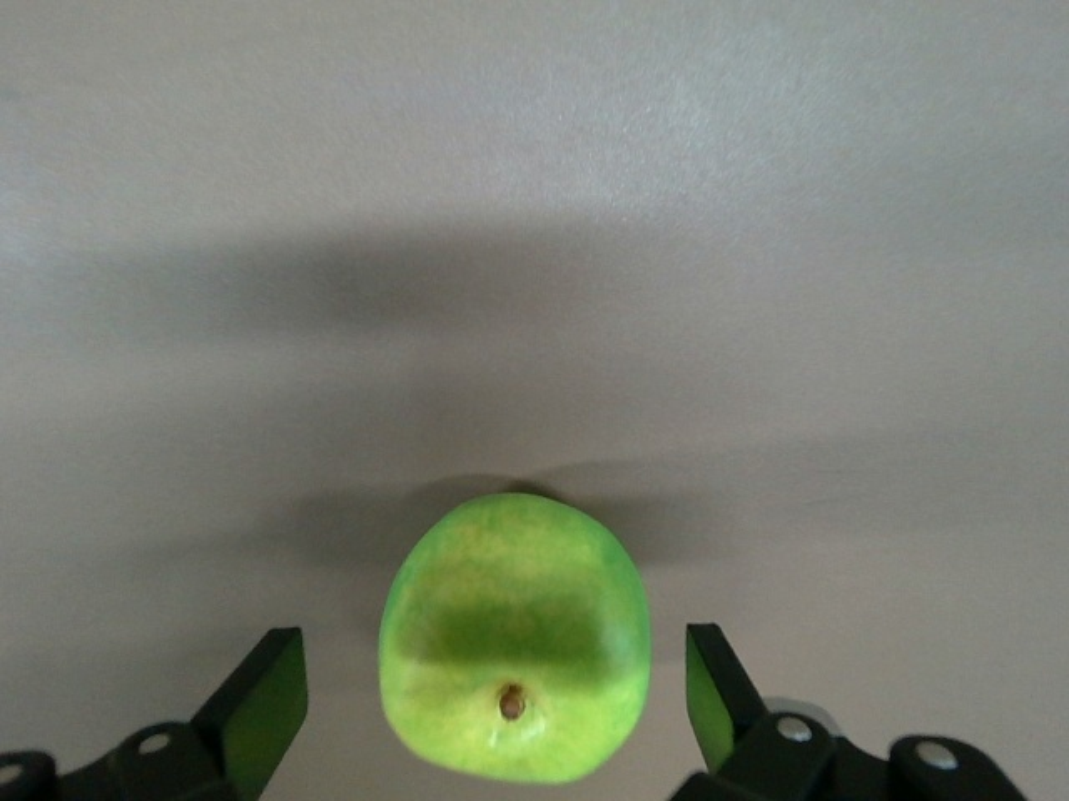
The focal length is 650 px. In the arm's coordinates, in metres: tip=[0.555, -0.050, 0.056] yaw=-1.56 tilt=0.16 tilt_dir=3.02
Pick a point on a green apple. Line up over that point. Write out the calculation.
Green apple: at (513, 638)
Where the gripper would land: (497, 627)
Offset right in the image ≈ 0.004 m
Offset up in the image ≈ -0.002 m
Image right, in the arm's axes = (cos(yaw), sin(yaw)) = (cos(-1.56), sin(-1.56)) = (0.011, -1.000)
Image up, in the arm's axes = (-sin(yaw), cos(yaw)) = (1.000, 0.011)
Move = offset right · image right + offset up · image up = 0.004 · (0.011, -1.000) + (-0.002) · (1.000, 0.011) = (-0.002, -0.004) m
Goal = tip + move = (0.555, -0.050) + (-0.002, -0.004) = (0.553, -0.054) m
Distance to move = √((-0.002)² + (-0.004)²) = 0.004 m
Lined up already (within 0.02 m)? 0.004 < 0.02, so yes
